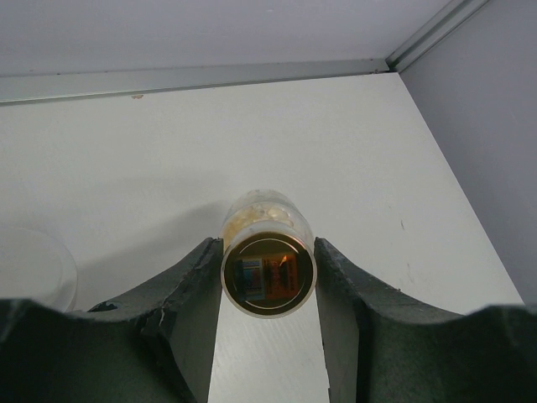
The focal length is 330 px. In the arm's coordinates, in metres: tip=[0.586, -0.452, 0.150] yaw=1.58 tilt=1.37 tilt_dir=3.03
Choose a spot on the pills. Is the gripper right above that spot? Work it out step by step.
Pills: at (256, 214)
Going straight down, the gripper lands at: (269, 244)
Error right in the image: about -0.011 m
Error up in the image: about 0.009 m
Image right, in the arm's axes = (cos(yaw), sin(yaw)) = (cos(1.58), sin(1.58)) = (-0.009, 1.000)
Image up, in the arm's axes = (-sin(yaw), cos(yaw)) = (-1.000, -0.009)
Move = error right * image right + error up * image up = -0.011 * (-0.009, 1.000) + 0.009 * (-1.000, -0.009) = (-0.009, -0.011) m
Target = tip + move = (0.586, -0.452) + (-0.009, -0.011) = (0.577, -0.463) m
Distance to move = sqrt((-0.009)^2 + (-0.011)^2) = 0.014 m
Lined up (within 0.02 m)? 0.014 < 0.02, so yes
